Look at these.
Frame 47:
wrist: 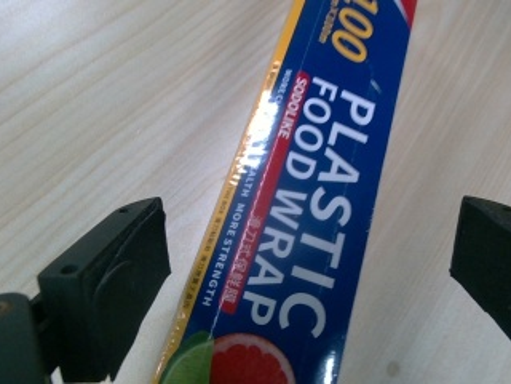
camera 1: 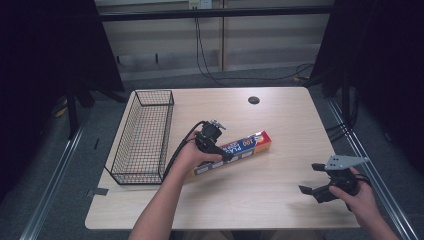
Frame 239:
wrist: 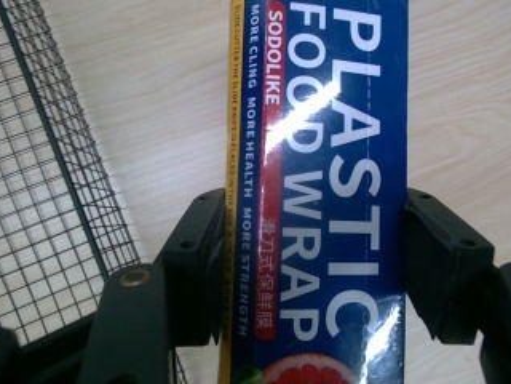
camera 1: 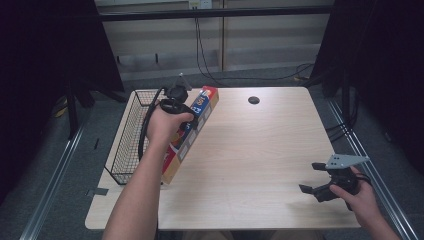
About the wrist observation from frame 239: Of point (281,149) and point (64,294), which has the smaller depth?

point (281,149)

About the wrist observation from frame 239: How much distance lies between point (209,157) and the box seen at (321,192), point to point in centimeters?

around 19.0cm

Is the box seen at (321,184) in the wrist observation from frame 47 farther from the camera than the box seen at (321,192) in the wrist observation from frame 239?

yes

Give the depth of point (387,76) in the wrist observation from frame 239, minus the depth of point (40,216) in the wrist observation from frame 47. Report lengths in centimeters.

-5.9cm

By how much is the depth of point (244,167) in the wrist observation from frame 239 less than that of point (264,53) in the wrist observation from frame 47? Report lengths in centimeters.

10.2cm

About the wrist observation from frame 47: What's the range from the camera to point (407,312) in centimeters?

around 15.6cm

